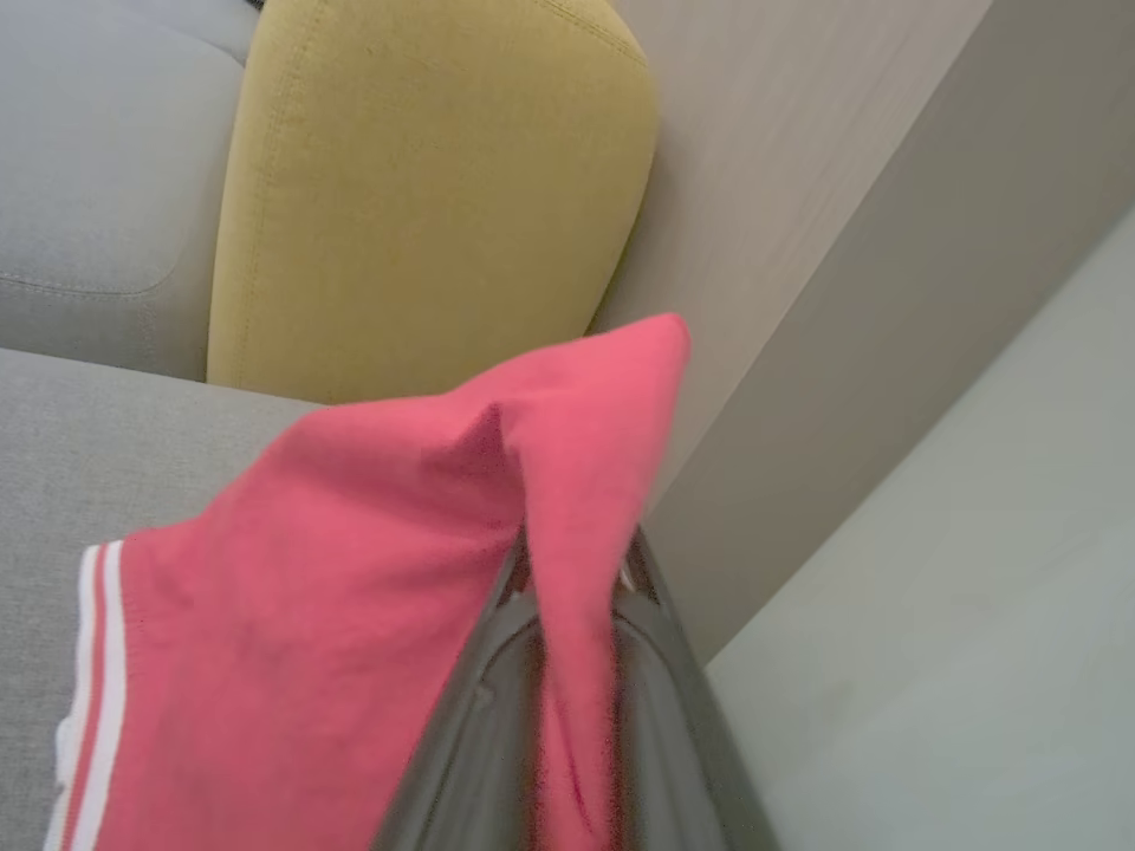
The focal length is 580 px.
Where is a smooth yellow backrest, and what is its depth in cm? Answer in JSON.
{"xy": [443, 143], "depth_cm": 39.9}
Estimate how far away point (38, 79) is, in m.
0.64
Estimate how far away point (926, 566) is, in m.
0.51
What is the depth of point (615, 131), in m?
0.44
